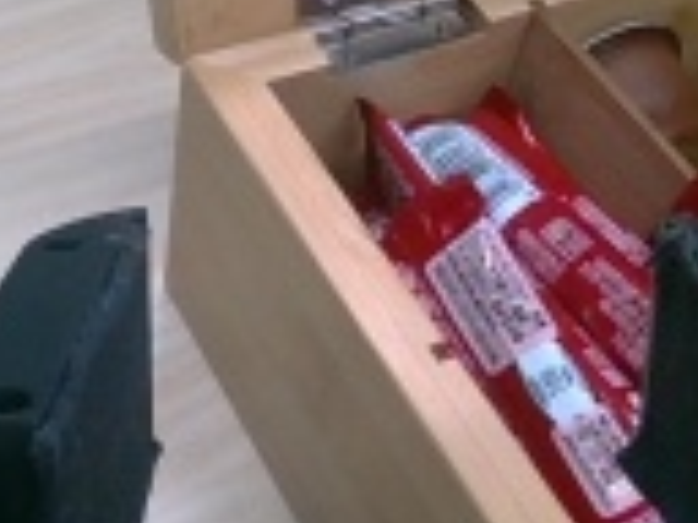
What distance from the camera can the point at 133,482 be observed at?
0.095m

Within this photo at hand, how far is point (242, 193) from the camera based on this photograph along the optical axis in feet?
0.743

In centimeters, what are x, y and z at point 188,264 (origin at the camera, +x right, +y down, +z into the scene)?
(-3.7, 0.1, 26.8)

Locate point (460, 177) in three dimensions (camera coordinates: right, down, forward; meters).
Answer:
(0.020, -0.015, 0.216)

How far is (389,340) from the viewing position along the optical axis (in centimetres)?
19.6

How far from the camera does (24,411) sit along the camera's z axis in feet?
0.243

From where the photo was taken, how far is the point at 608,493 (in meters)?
0.188

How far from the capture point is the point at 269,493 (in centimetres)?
25.7

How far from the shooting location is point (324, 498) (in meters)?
0.236

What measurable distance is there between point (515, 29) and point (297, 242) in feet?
0.267

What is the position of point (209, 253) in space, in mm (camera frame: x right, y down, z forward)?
(-30, -2, 251)

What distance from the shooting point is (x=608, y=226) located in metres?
0.230

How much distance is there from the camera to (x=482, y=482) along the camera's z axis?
0.597 feet
